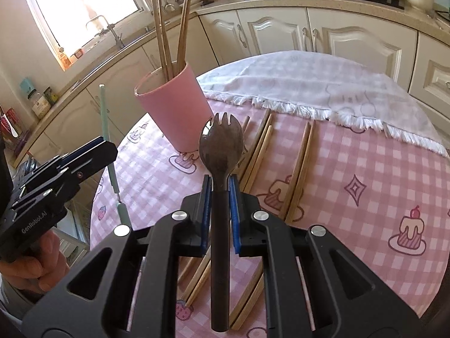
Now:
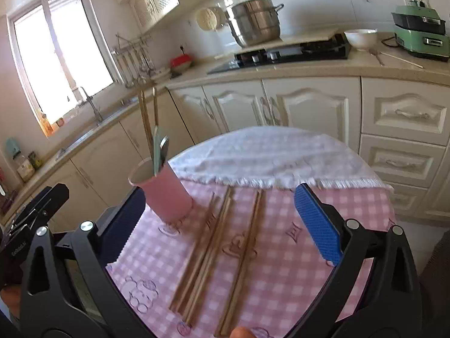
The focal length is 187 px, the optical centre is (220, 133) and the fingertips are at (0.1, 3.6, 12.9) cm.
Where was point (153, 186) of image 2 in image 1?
[166, 96]
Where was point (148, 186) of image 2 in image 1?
[157, 96]
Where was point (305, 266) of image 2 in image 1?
[364, 244]
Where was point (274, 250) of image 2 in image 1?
[328, 212]
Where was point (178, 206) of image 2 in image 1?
[197, 130]
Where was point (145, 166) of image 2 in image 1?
[159, 75]
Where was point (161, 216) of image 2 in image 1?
[173, 141]
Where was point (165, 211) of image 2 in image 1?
[179, 136]
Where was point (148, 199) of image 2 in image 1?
[157, 117]
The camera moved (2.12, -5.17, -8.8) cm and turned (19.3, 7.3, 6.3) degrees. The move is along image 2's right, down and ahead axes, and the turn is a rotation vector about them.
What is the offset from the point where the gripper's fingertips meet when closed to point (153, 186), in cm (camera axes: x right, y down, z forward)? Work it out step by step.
In image 1: (166, 96)
Lens distortion: too large to triangulate
Depth by eye ≈ 28.4 cm
Right of the camera ≈ -11.0 cm
Down from the camera ≈ 8.7 cm
Offset = (right, down, depth) - fingertips = (-11.0, 8.7, 28.4) - (0.1, 3.6, 12.9) = (-11.1, 5.1, 15.5) cm
Would closing now pinch that exact spot? no
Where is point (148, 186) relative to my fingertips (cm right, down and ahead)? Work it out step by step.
In image 1: (157, 96)
Lens distortion: too large to triangulate
Depth by eye ≈ 28.0 cm
Right of the camera ≈ -11.8 cm
Down from the camera ≈ 8.6 cm
Offset = (right, down, depth) - fingertips = (-11.8, 8.6, 28.0) - (0.1, 3.6, 12.9) = (-11.9, 5.0, 15.1) cm
Would closing now pinch that exact spot? no
